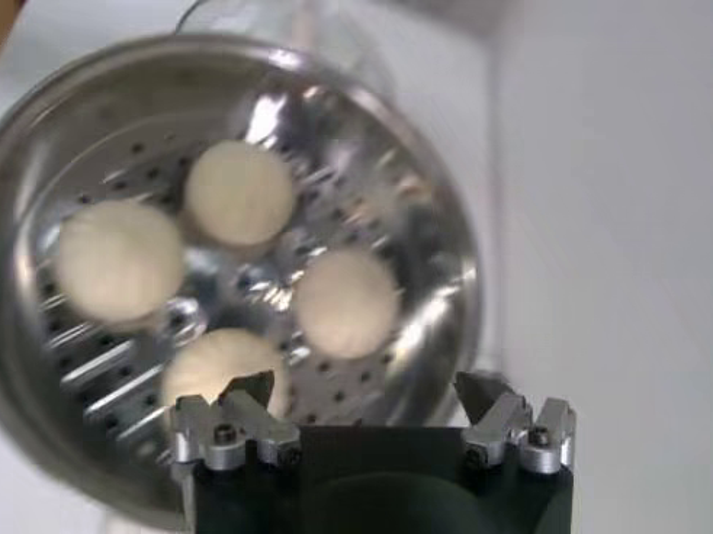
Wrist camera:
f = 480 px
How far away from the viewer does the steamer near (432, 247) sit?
Approximately 14 in.
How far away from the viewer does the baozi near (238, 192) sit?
Approximately 12 in.
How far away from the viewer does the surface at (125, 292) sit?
Approximately 11 in.
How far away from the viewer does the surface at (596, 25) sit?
Approximately 22 in.
